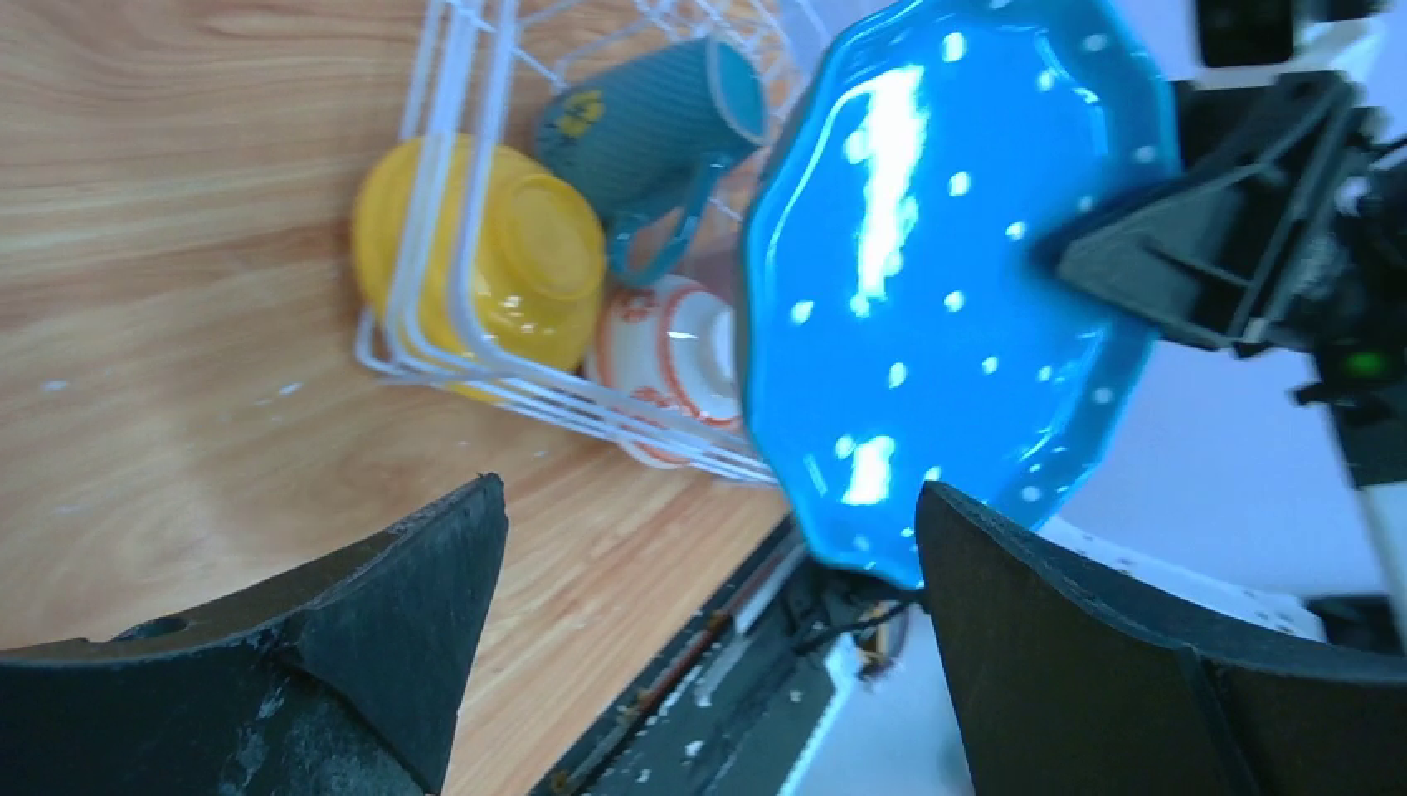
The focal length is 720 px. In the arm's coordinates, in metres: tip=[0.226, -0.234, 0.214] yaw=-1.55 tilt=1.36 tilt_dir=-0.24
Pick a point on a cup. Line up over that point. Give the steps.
Cup: pixel (657, 125)
Going straight down, the gripper lands at: (299, 562)
Gap right in the picture: about 0.078 m
Gap up in the picture: about 0.204 m
Picture right, in the arm's axes = (cos(yaw), sin(yaw)) = (cos(-1.55), sin(-1.55)) = (0.021, -1.000)
Picture up, in the arm's axes = (-sin(yaw), cos(yaw)) = (1.000, 0.021)
Move = gap right * picture right + gap up * picture up = 0.078 * (0.021, -1.000) + 0.204 * (1.000, 0.021) = (0.206, -0.074) m
New position = tip + move = (0.226, -0.234) + (0.206, -0.074) = (0.432, -0.308) m
Distance to move = sqrt(0.206^2 + (-0.074)^2) = 0.219 m
Lined up before moving (within 0.02 m)? 0.219 >= 0.02, so no
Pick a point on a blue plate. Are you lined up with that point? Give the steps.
Blue plate: pixel (984, 123)
Going straight down, the gripper lands at: (299, 562)
Gap right in the picture: about 0.082 m
Gap up in the picture: about 0.127 m
Picture right, in the arm's axes = (cos(yaw), sin(yaw)) = (cos(-1.55), sin(-1.55)) = (0.021, -1.000)
Picture up, in the arm's axes = (-sin(yaw), cos(yaw)) = (1.000, 0.021)
Move = gap right * picture right + gap up * picture up = 0.082 * (0.021, -1.000) + 0.127 * (1.000, 0.021) = (0.129, -0.079) m
New position = tip + move = (0.226, -0.234) + (0.129, -0.079) = (0.355, -0.313) m
Distance to move = sqrt(0.129^2 + (-0.079)^2) = 0.151 m
Lined up (within 0.02 m)? 0.151 >= 0.02, so no
